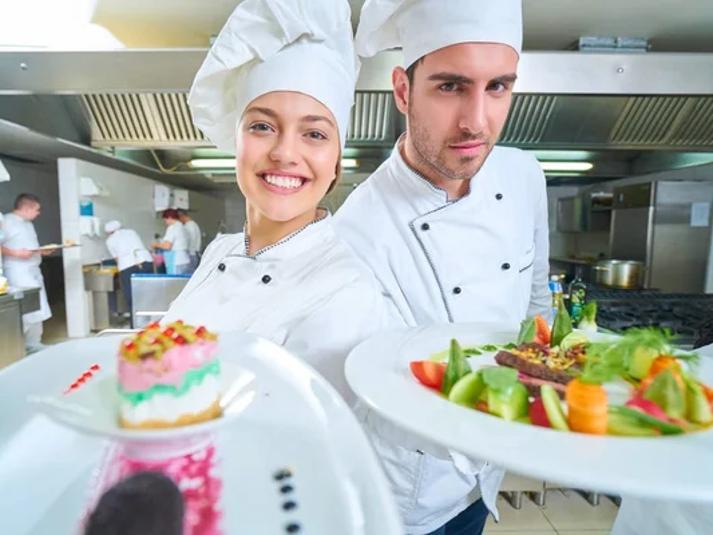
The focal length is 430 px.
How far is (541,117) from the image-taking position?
396 centimetres

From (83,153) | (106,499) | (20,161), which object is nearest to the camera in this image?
(106,499)

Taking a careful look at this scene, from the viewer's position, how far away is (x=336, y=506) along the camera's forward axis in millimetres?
488

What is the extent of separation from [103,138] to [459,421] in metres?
4.44

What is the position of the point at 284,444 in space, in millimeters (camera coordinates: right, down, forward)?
(-104, 254, 618)

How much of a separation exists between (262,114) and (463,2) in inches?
24.4

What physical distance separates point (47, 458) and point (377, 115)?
3.75 metres

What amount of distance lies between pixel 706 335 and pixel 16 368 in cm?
240

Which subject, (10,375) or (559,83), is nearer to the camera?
(10,375)

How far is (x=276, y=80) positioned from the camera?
1028 mm

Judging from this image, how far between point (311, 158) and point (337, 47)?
36 centimetres

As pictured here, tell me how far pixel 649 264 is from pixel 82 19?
5.99m

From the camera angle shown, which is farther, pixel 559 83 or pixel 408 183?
pixel 559 83

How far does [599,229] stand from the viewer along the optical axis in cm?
655

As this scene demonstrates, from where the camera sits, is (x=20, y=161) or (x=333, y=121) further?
(x=20, y=161)

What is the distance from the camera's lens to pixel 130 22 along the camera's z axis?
288 cm

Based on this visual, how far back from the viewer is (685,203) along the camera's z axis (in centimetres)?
517

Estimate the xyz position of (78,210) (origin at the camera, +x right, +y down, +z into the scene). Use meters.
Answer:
(-4.52, -0.92, 6.85)

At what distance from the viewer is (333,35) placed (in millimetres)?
1153

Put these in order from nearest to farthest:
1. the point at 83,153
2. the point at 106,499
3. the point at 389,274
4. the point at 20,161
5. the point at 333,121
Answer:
the point at 106,499 < the point at 333,121 < the point at 389,274 < the point at 83,153 < the point at 20,161

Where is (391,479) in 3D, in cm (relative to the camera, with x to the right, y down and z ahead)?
(9, 57, 117)

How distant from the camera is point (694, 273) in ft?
17.3

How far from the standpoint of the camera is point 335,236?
1184mm
